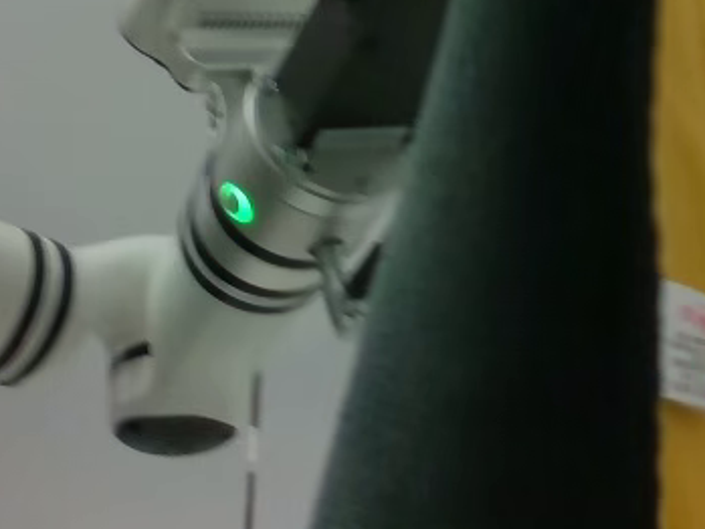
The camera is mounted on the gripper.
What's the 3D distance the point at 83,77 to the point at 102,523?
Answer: 26.3 cm
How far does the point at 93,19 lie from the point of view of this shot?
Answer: 71.4 cm
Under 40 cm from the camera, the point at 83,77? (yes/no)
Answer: no
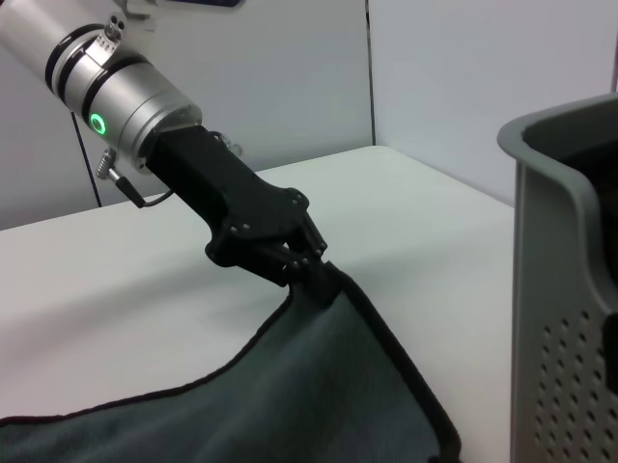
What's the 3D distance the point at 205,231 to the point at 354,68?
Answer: 33.0 cm
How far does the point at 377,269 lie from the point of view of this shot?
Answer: 55.8 cm
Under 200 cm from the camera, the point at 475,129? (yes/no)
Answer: yes
